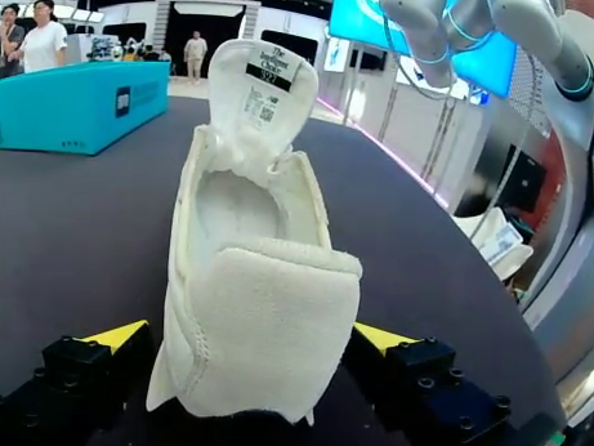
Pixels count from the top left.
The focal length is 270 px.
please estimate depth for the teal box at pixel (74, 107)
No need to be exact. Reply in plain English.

Looking through the camera, the teal box at pixel (74, 107) is about 11 in away.

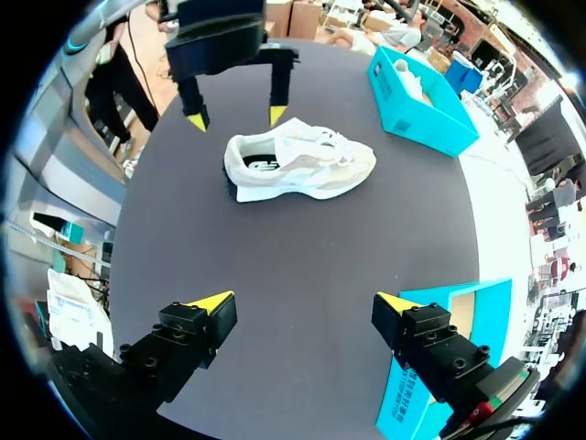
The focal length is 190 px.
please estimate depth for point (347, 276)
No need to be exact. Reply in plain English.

Looking through the camera, point (347, 276) is about 13 in away.

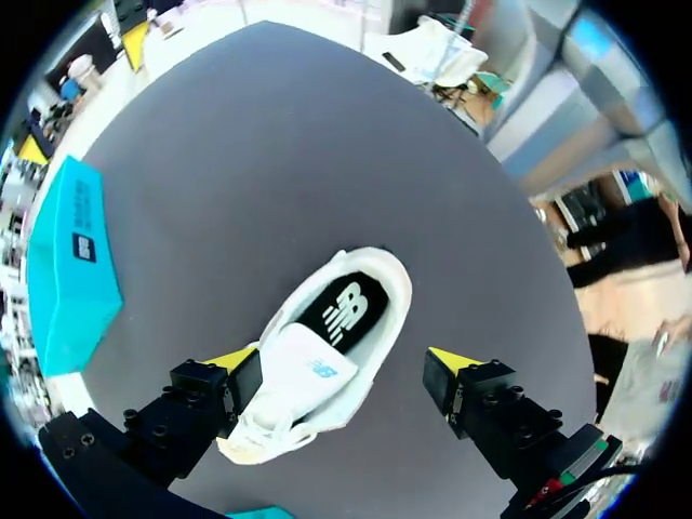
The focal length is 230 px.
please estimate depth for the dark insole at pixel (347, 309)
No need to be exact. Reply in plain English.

Looking through the camera, the dark insole at pixel (347, 309) is about 8 in away.

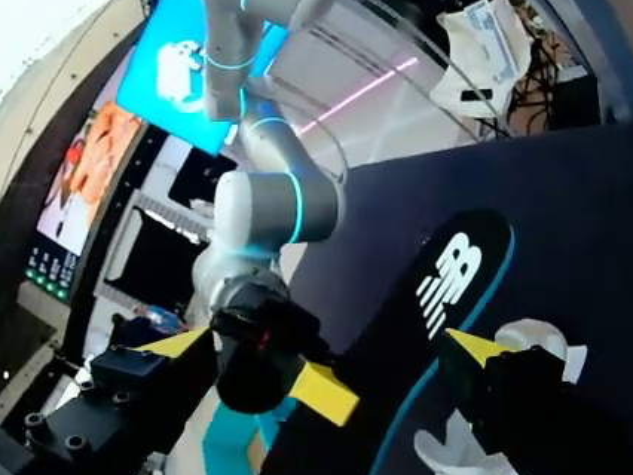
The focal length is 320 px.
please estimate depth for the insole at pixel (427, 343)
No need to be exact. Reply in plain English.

Looking through the camera, the insole at pixel (427, 343) is about 6 in away.

